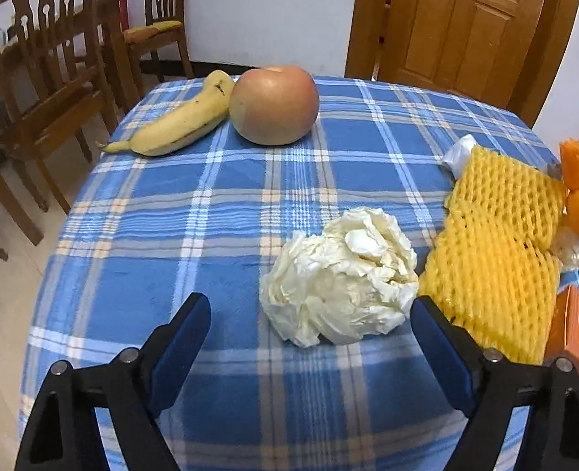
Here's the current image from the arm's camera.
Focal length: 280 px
I wonder if the spot at pixel <281, 0> is further away from the camera than the spot at pixel <549, 263>.
=> yes
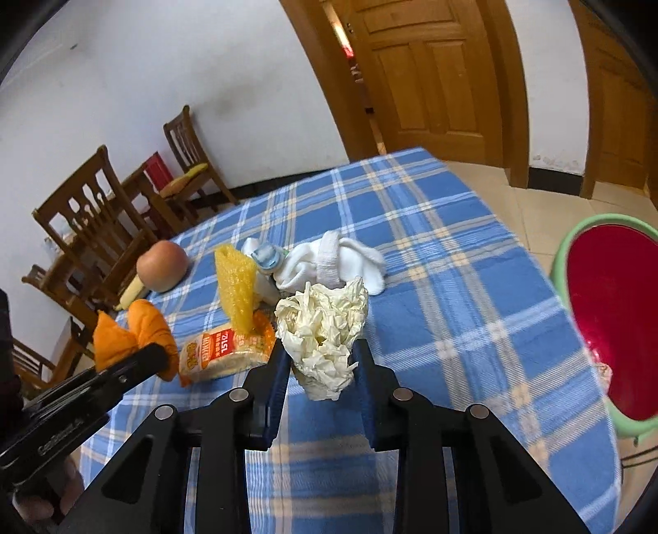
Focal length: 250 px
I wonder if the spot at pixel <323, 196> is further away from the camera than the spot at pixel <209, 364>.
=> yes
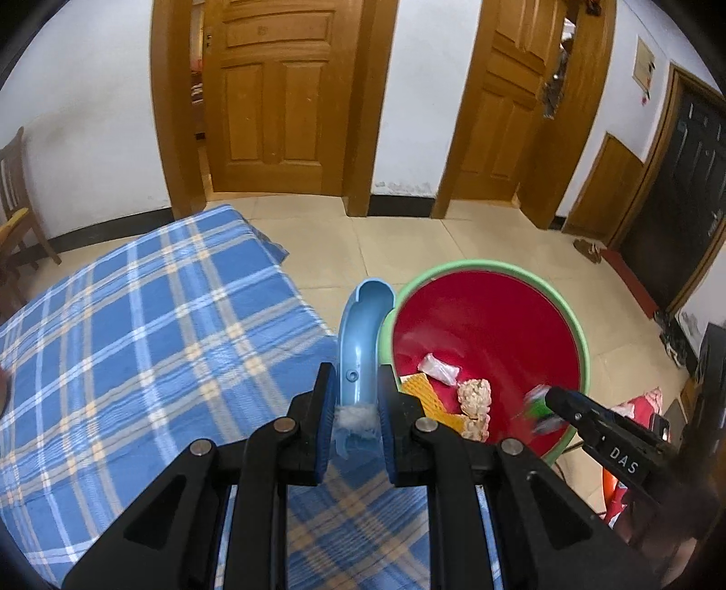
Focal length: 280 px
I wonder if the spot at pixel <392, 234> is further away from the camera than the spot at pixel <203, 219>.
=> yes
